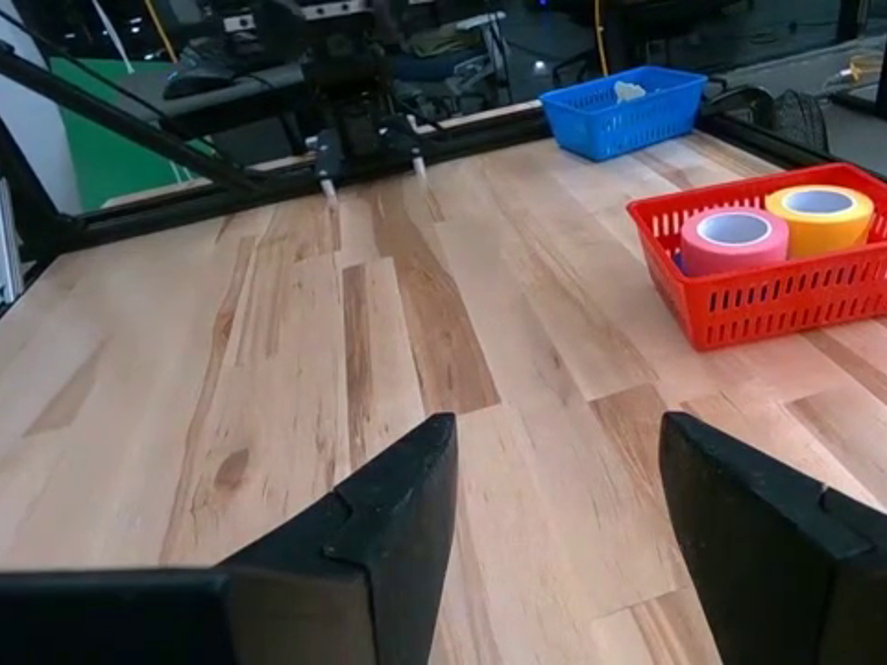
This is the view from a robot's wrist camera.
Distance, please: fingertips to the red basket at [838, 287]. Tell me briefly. Estimated at 28.4 cm.
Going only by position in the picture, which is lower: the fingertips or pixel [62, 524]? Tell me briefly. In the picture, pixel [62, 524] appears lower than the fingertips.
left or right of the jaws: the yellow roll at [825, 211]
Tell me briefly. Right!
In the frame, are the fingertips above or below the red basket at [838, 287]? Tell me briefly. In the frame, the fingertips are below the red basket at [838, 287].
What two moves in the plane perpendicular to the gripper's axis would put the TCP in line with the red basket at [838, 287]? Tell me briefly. The gripper should go 17.2 cm right and 3.6 cm down.
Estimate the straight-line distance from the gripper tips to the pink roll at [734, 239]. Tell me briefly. approx 28.4 cm
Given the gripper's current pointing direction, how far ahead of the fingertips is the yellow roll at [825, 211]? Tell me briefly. Approx. 27.1 cm.
